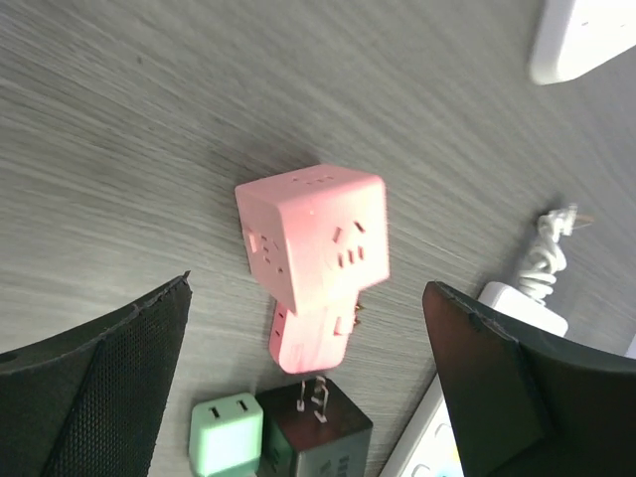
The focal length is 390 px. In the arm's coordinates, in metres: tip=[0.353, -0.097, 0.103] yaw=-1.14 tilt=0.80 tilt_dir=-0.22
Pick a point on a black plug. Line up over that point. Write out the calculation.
Black plug: at (318, 437)
Where the gripper would land: (227, 236)
Offset right in the picture ≈ 0.031 m
Offset up in the picture ≈ -0.118 m
Picture right, in the arm's axes = (cos(yaw), sin(yaw)) = (cos(-1.14), sin(-1.14)) = (0.418, -0.909)
Picture up, in the arm's axes = (-sin(yaw), cos(yaw)) = (0.909, 0.418)
Move = offset right × picture right + offset up × picture up = 0.031 × (0.418, -0.909) + (-0.118) × (0.909, 0.418) = (-0.094, -0.078) m
Goal = tip + move = (0.353, -0.097) + (-0.094, -0.078) = (0.259, -0.175) m
Distance to move = √((-0.094)² + (-0.078)²) = 0.122 m
Already lined up (within 0.02 m)? 0.122 ≥ 0.02, so no
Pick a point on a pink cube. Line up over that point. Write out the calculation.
Pink cube: at (318, 234)
Where the gripper would land: (227, 236)
Offset right in the picture ≈ 0.023 m
Offset up in the picture ≈ 0.011 m
Picture right, in the arm's axes = (cos(yaw), sin(yaw)) = (cos(-1.14), sin(-1.14)) = (0.418, -0.909)
Picture up, in the arm's axes = (-sin(yaw), cos(yaw)) = (0.909, 0.418)
Move = offset right × picture right + offset up × picture up = 0.023 × (0.418, -0.909) + 0.011 × (0.909, 0.418) = (0.020, -0.016) m
Goal = tip + move = (0.353, -0.097) + (0.020, -0.016) = (0.373, -0.113) m
Distance to move = √(0.020² + (-0.016)²) = 0.026 m
Already lined up (within 0.02 m)? 0.026 ≥ 0.02, so no
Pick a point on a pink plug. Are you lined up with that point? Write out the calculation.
Pink plug: at (308, 338)
Where the gripper would land: (227, 236)
Offset right in the picture ≈ 0.044 m
Offset up in the picture ≈ -0.071 m
Picture right, in the arm's axes = (cos(yaw), sin(yaw)) = (cos(-1.14), sin(-1.14)) = (0.418, -0.909)
Picture up, in the arm's axes = (-sin(yaw), cos(yaw)) = (0.909, 0.418)
Move = offset right × picture right + offset up × picture up = 0.044 × (0.418, -0.909) + (-0.071) × (0.909, 0.418) = (-0.046, -0.070) m
Goal = tip + move = (0.353, -0.097) + (-0.046, -0.070) = (0.307, -0.167) m
Distance to move = √((-0.046)² + (-0.070)²) = 0.084 m
Lined up (within 0.02 m)? 0.084 ≥ 0.02, so no
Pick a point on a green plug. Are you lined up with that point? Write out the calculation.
Green plug: at (227, 432)
Where the gripper would land: (227, 236)
Offset right in the picture ≈ -0.016 m
Offset up in the picture ≈ -0.113 m
Picture right, in the arm's axes = (cos(yaw), sin(yaw)) = (cos(-1.14), sin(-1.14)) = (0.418, -0.909)
Picture up, in the arm's axes = (-sin(yaw), cos(yaw)) = (0.909, 0.418)
Move = offset right × picture right + offset up × picture up = -0.016 × (0.418, -0.909) + (-0.113) × (0.909, 0.418) = (-0.109, -0.033) m
Goal = tip + move = (0.353, -0.097) + (-0.109, -0.033) = (0.244, -0.130) m
Distance to move = √((-0.109)² + (-0.033)²) = 0.114 m
Lined up (within 0.02 m)? 0.114 ≥ 0.02, so no
